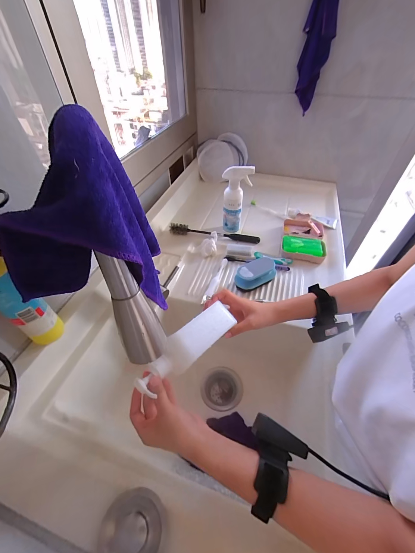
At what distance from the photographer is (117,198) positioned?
21.0cm

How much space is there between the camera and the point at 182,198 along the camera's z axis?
0.907 m

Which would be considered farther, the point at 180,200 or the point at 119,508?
the point at 180,200

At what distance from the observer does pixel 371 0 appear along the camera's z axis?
2.241 feet

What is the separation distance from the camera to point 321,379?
0.470m

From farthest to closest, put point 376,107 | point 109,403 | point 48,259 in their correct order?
point 376,107 > point 109,403 > point 48,259

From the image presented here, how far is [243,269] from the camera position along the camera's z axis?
581 millimetres

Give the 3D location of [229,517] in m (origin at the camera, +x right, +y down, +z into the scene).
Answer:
(0.031, 0.333, 0.323)

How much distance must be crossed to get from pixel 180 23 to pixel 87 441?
1.232 m

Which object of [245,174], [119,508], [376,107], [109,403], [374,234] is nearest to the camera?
[119,508]

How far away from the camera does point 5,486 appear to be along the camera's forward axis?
1.106 ft

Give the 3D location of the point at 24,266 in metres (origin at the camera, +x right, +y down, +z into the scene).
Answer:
(-0.199, -0.010, 0.256)

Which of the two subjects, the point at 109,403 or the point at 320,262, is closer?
the point at 109,403

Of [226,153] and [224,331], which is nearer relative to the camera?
[224,331]

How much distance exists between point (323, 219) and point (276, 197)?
0.621 ft

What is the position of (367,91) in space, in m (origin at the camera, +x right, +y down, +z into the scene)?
(0.559, -0.647, 0.820)

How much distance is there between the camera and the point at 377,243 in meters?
1.048

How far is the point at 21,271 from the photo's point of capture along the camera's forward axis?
257mm

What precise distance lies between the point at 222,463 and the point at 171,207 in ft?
2.368

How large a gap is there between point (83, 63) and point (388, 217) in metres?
1.141

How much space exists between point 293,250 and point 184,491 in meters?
0.573

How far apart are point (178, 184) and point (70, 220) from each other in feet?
2.535

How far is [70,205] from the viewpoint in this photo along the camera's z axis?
0.597ft
